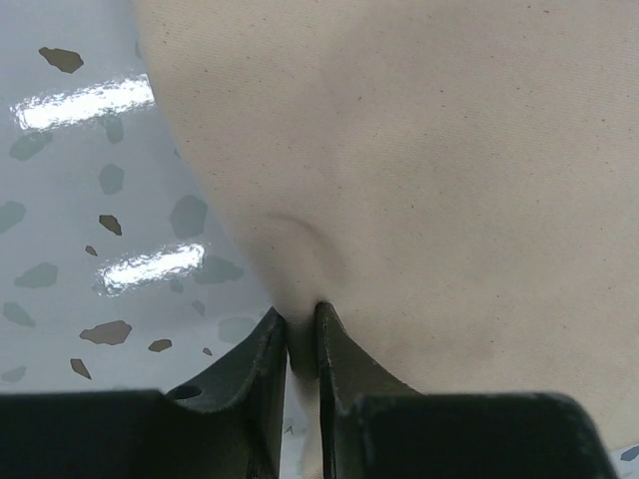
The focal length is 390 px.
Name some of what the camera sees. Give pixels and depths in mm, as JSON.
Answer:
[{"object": "sheet", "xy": [429, 150], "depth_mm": 144}]

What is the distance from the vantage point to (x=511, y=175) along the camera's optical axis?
152mm

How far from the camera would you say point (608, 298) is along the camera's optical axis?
0.547 ft

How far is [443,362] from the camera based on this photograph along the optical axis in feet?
0.554

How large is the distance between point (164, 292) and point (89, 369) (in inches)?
2.02

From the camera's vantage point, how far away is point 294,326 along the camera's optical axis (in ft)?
0.488

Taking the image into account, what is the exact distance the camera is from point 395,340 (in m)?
0.164

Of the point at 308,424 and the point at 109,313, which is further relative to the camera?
the point at 308,424

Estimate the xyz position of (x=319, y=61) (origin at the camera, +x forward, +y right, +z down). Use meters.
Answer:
(0.129, -0.002, -0.060)

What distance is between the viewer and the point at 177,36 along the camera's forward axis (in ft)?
0.394

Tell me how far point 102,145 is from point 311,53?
3.28 inches

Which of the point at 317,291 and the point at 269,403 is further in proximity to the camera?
the point at 317,291

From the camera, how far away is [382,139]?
0.458 feet

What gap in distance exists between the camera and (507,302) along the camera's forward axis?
162 mm

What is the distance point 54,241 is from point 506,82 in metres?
0.183

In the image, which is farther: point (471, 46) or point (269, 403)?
point (471, 46)

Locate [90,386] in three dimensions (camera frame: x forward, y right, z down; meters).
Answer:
(0.175, -0.107, 0.066)

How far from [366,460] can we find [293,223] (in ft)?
0.383
